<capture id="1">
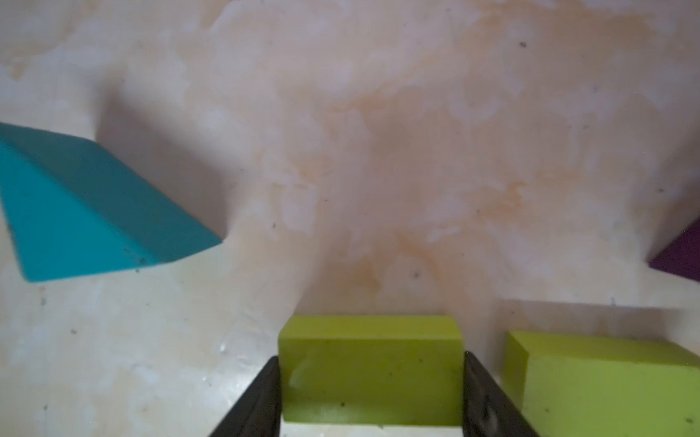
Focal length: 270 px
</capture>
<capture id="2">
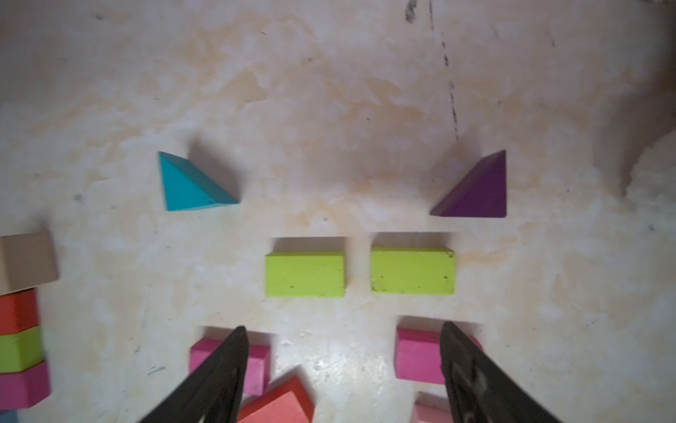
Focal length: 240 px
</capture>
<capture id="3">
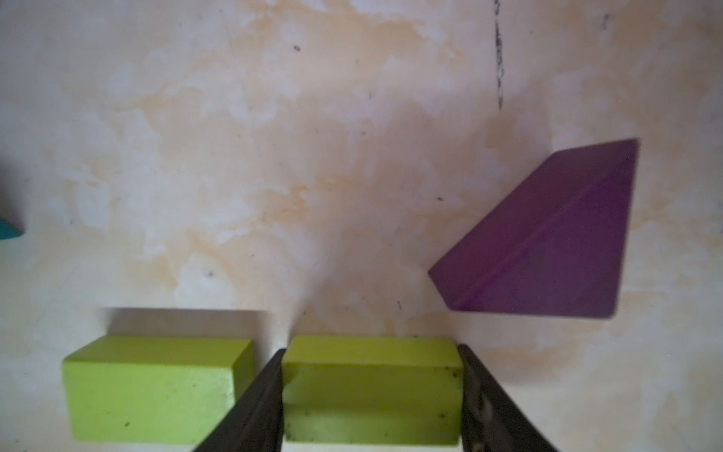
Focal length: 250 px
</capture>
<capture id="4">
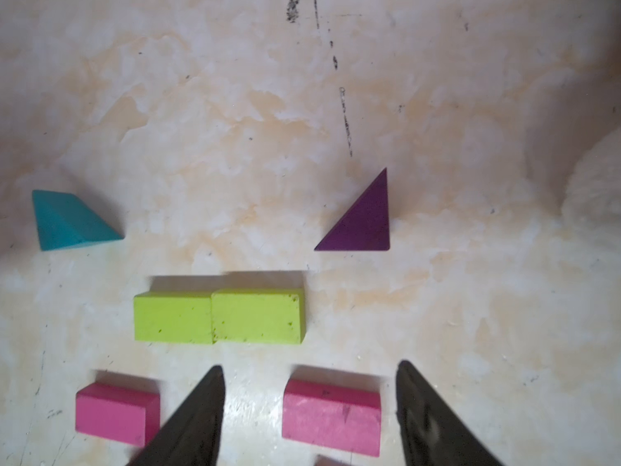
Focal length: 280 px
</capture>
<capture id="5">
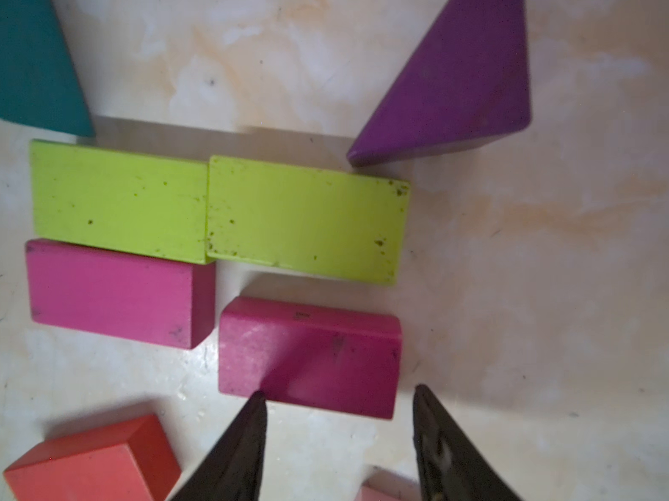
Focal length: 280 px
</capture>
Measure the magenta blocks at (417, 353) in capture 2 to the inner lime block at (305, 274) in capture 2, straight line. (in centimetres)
It's about 9.6cm.
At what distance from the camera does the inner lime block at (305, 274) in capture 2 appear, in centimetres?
It's 17.6cm away.
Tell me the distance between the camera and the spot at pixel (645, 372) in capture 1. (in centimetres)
Maybe 8.0cm.
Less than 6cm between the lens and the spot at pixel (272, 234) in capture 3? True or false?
false
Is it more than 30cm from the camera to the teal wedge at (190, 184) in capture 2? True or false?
false
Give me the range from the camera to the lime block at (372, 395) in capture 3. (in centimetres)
About 8.2cm from the camera.
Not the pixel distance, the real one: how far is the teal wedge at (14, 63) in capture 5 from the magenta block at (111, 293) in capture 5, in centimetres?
Estimated: 6.6cm.
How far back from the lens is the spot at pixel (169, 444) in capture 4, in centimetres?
It's about 6.6cm away.
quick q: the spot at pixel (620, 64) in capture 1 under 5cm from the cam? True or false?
false
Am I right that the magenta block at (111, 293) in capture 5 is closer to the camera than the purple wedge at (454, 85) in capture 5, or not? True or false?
false
